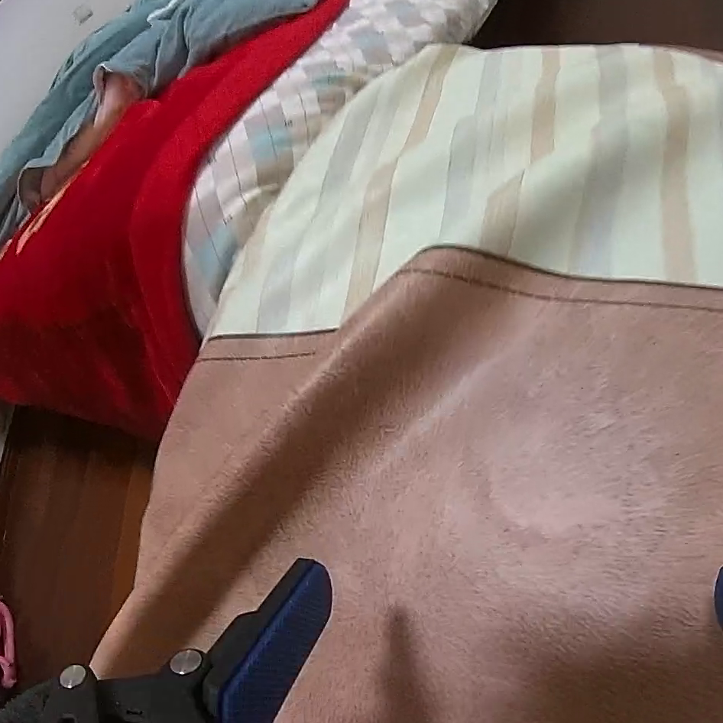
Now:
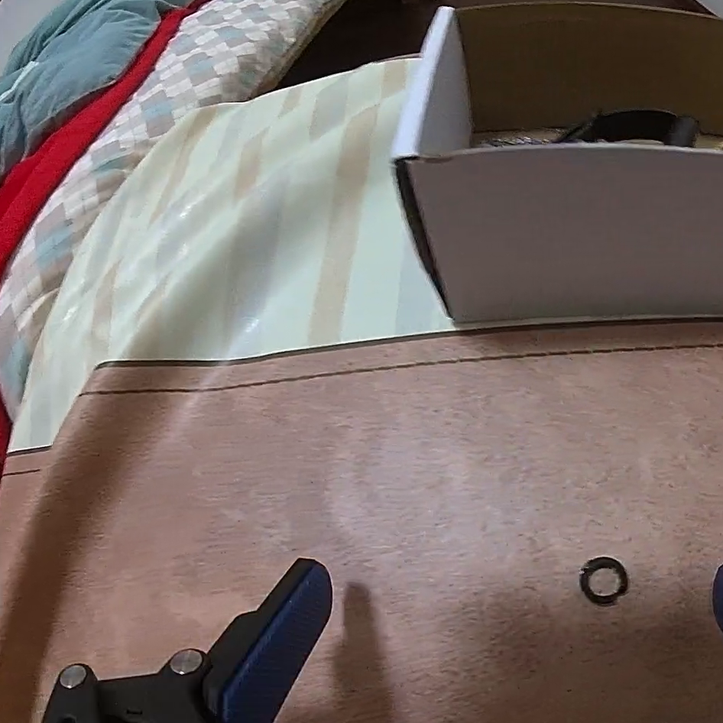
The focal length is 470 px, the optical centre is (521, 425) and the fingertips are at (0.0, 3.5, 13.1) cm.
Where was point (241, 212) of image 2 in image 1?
[591, 143]
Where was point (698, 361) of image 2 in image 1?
out of view
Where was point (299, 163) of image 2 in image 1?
[632, 117]
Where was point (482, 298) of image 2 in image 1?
out of view
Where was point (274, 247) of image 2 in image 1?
[620, 184]
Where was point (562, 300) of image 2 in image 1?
out of view
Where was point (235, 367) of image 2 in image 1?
[589, 284]
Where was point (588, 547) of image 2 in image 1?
out of view
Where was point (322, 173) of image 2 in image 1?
[655, 132]
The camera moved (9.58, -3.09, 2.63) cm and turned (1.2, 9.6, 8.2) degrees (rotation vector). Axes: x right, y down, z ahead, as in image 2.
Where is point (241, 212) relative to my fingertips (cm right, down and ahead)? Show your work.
In image 1: (591, 143)
Lens distortion: too large to triangulate
Depth by eye ≈ 15.4 cm
Right of the camera ≈ -11.6 cm
Down from the camera ≈ -8.8 cm
Offset = (right, down, depth) - fingertips = (-11.6, -8.8, 15.4) - (0.0, 3.5, 13.1) = (-11.6, -12.3, 2.3) cm
If I closed now, would that point be between the fingertips? no
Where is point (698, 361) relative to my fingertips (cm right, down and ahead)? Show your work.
In image 1: out of view, so can't triangulate
Depth by eye ≈ 14.5 cm
Right of the camera ≈ 5.8 cm
Down from the camera ≈ -2.1 cm
Offset = (right, down, depth) - fingertips = (5.8, -2.1, 14.5) - (0.0, 3.5, 13.1) = (5.8, -5.6, 1.4) cm
If I closed now, would that point be between the fingertips? no
